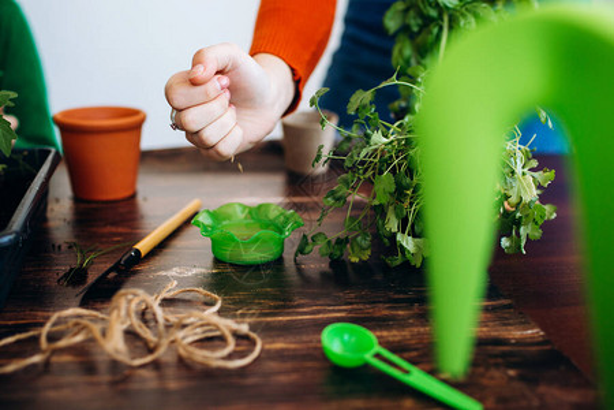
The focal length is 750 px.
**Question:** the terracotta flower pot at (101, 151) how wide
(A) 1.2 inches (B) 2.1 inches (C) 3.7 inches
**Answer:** (C)

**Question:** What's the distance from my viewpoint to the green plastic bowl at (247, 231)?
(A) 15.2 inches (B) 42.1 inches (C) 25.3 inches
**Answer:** (C)

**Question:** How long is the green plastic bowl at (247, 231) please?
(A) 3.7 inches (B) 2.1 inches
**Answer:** (A)

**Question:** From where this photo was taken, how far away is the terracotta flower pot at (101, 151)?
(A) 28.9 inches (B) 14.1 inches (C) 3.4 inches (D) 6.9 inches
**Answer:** (A)

